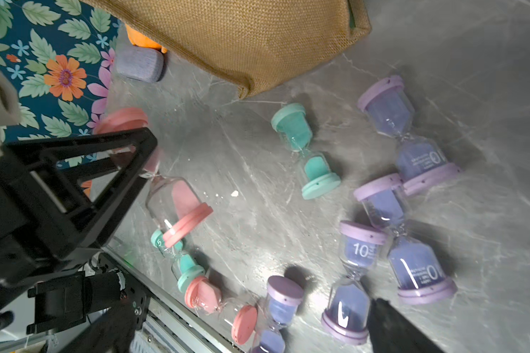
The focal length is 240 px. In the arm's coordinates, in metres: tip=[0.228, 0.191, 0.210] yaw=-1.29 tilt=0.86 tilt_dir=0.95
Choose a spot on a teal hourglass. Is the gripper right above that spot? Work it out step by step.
Teal hourglass: at (305, 153)
Spot straight below the gripper: (347, 261)
Gap right in the picture: about -0.049 m
Gap up in the picture: about 0.114 m
Picture right, in the arm's axes = (cos(yaw), sin(yaw)) = (cos(-1.29), sin(-1.29)) = (0.277, -0.961)
Picture up, in the arm's axes = (-sin(yaw), cos(yaw)) = (0.961, 0.277)
Move = gap right * picture right + gap up * picture up = -0.049 * (0.277, -0.961) + 0.114 * (0.961, 0.277) = (0.096, 0.079) m
Goal = tip + move = (0.228, 0.191) + (0.096, 0.079) = (0.324, 0.270) m
Distance to move = sqrt(0.096^2 + 0.079^2) = 0.124 m
Lined up (within 0.02 m)? 0.124 >= 0.02, so no
